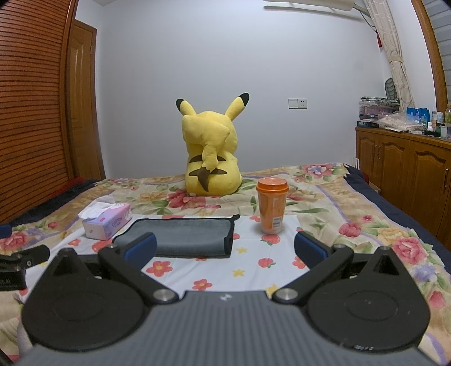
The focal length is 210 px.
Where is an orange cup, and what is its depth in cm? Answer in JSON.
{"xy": [271, 189], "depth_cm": 48.6}
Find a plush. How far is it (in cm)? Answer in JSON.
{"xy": [210, 137], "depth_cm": 78.9}
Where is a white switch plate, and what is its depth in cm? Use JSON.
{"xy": [301, 102], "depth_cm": 167.4}
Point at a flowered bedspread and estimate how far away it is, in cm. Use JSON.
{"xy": [329, 210], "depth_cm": 64.6}
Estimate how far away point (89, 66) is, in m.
1.55
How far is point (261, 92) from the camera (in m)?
1.69
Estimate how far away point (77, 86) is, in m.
1.44
